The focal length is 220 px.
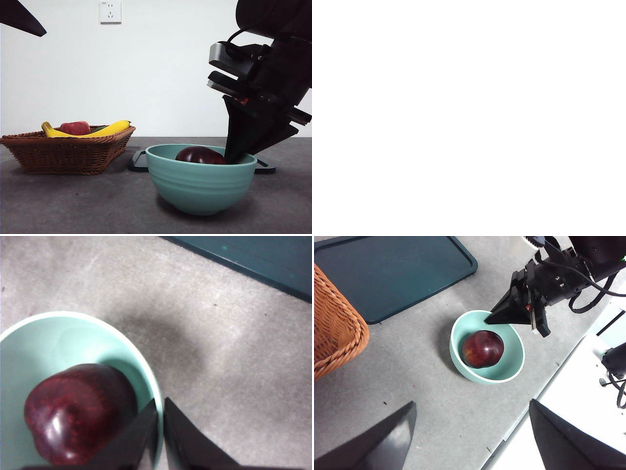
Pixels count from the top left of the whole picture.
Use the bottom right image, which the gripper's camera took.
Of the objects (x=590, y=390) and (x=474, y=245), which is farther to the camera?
(x=474, y=245)

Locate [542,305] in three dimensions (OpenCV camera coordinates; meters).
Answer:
(0.096, -0.068, 0.311)

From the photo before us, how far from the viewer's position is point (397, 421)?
9.7 centimetres

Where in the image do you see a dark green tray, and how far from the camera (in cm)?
[387,270], 37.7 cm

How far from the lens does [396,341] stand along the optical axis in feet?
1.099

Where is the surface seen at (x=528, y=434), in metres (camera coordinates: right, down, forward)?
(0.085, 0.128, 0.348)

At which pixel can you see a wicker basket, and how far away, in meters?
(334, 328), 0.285 meters

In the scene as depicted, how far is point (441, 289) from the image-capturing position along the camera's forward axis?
0.396 m

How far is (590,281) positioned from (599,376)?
0.261 metres

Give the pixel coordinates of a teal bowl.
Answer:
(457, 333)

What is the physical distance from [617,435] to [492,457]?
0.258 meters

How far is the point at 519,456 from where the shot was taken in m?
0.330

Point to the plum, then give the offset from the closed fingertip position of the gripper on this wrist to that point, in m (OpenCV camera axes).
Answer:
(482, 348), offset (0.012, -0.036, 0.197)

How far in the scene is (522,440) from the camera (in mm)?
341

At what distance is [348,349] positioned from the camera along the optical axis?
0.807 feet

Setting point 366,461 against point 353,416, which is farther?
point 353,416

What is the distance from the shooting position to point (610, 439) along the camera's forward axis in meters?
0.403

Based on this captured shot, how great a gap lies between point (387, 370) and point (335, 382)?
0.063 metres

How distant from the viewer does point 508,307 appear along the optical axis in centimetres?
33.2

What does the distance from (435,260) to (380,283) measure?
12.1cm

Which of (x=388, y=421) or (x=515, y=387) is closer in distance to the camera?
(x=388, y=421)
